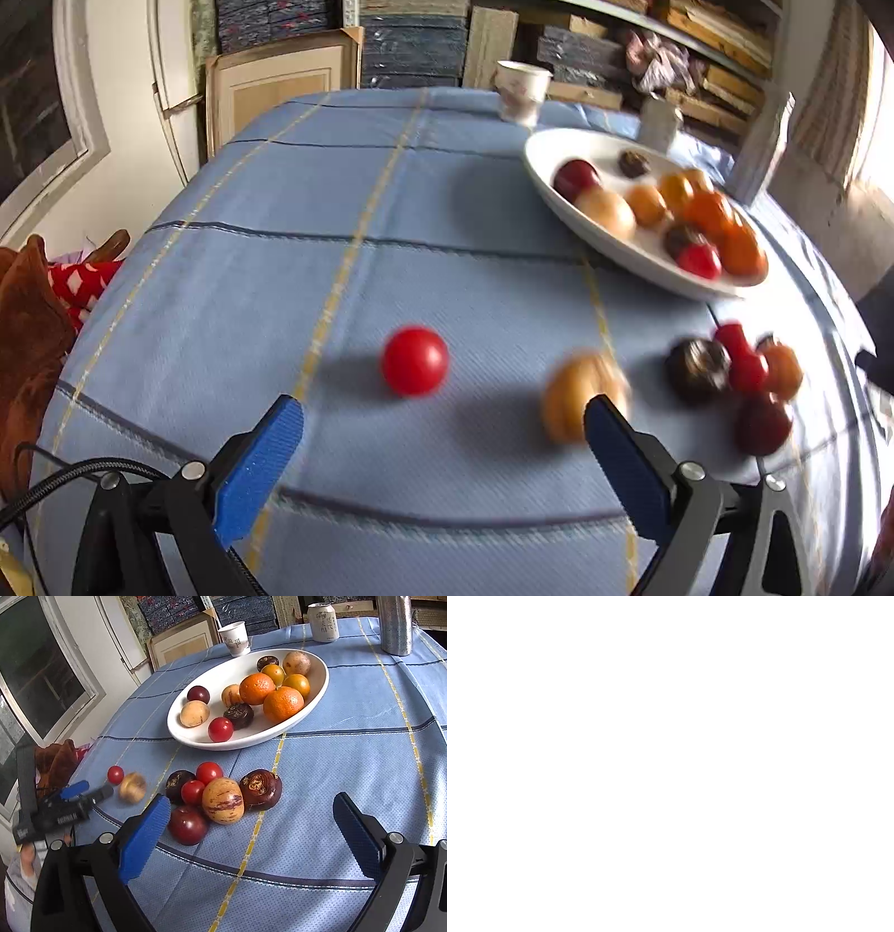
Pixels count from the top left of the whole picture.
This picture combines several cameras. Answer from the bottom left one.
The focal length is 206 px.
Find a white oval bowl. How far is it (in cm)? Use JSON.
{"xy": [311, 706], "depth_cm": 21.8}
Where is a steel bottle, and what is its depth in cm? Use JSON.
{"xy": [393, 606], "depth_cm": 24.6}
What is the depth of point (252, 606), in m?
1.155
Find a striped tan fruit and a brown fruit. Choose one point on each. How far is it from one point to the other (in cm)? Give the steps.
Striped tan fruit: pixel (223, 800), depth ≈ 16.4 cm
Brown fruit: pixel (261, 789), depth ≈ 18.1 cm
Difference in the image plane ≈ 3.3 cm
Depth difference = 18.1 − 16.4 = 1.7 cm
Distance = √(difference in the image plane² + depth difference²) = √(3.3² + 1.7²) = 3.7 cm
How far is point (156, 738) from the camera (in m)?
0.349
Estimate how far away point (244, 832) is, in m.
0.177
